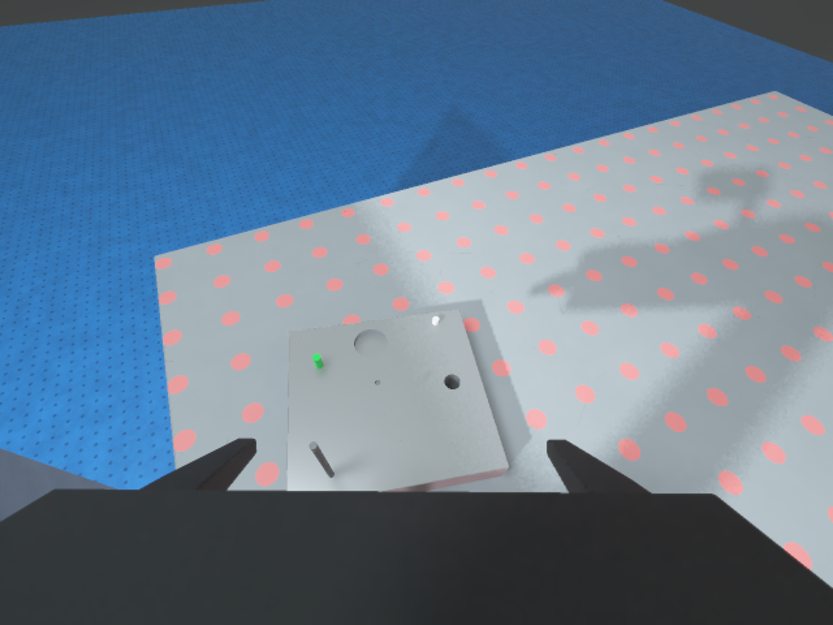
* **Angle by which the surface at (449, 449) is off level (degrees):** 0
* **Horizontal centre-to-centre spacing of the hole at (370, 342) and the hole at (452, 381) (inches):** 3
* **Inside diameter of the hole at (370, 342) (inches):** 1
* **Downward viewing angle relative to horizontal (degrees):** 53
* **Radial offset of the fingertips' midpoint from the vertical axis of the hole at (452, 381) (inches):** 4
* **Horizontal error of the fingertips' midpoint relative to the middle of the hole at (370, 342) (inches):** 5
